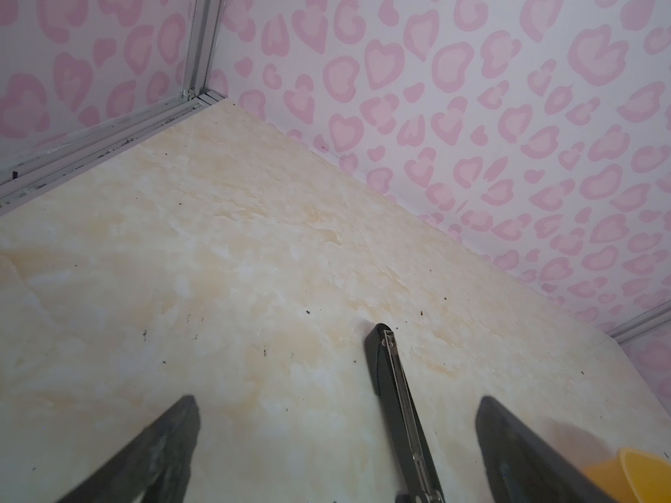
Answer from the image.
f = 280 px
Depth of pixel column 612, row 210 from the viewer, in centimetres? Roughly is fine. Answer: About 61 centimetres.
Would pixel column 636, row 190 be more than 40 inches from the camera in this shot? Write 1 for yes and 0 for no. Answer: 0
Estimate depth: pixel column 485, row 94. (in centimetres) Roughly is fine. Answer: Maybe 52 centimetres.
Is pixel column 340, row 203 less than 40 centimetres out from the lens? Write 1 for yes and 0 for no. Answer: 0
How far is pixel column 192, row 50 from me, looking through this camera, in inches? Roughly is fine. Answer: Roughly 20 inches from the viewpoint.
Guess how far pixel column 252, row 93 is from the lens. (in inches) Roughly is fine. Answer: Its depth is about 22 inches.
